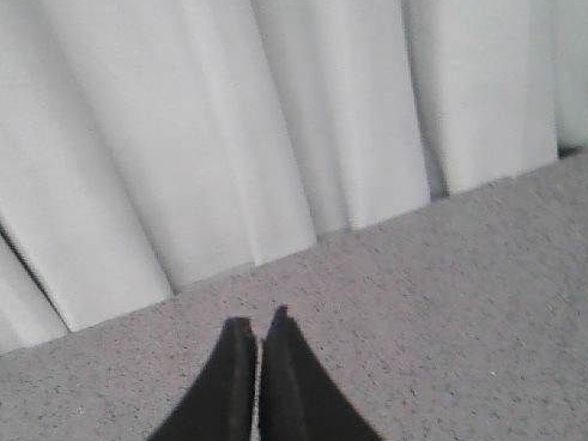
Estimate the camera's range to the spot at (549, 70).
Estimated at 58.3 centimeters.
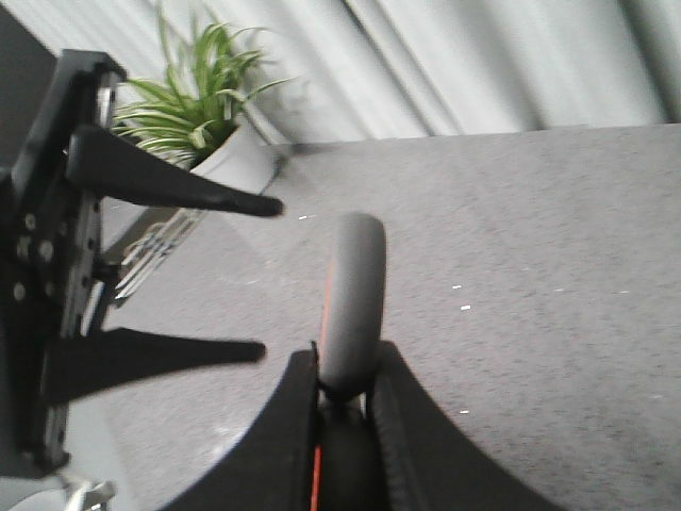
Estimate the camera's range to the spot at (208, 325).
Estimated at 83.8 centimeters.
